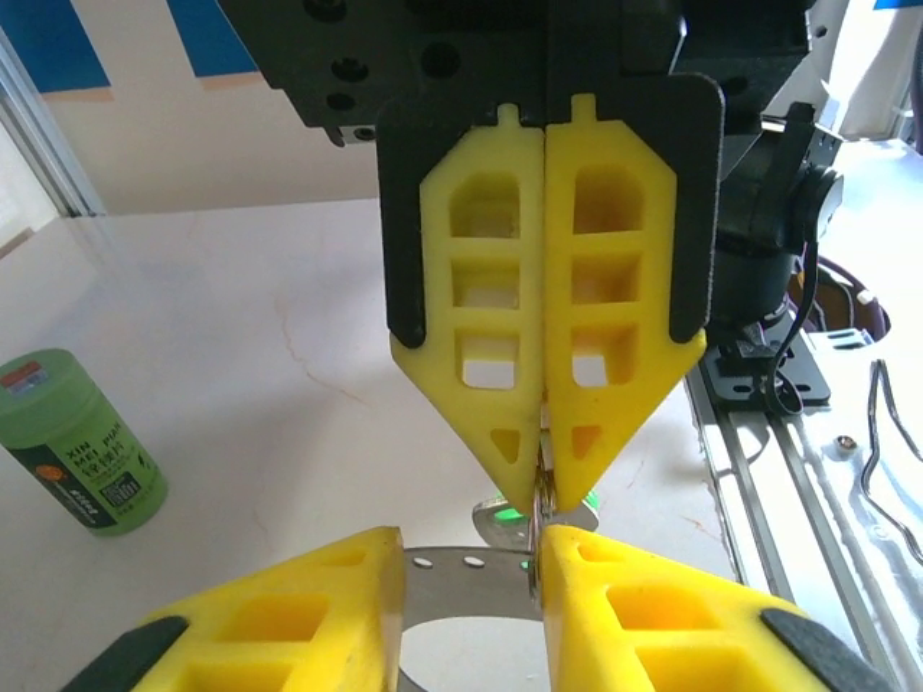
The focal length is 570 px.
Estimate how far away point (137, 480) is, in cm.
32.7
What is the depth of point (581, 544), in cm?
8.2
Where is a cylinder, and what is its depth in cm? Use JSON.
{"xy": [82, 441], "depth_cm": 29.2}
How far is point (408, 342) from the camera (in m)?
0.09
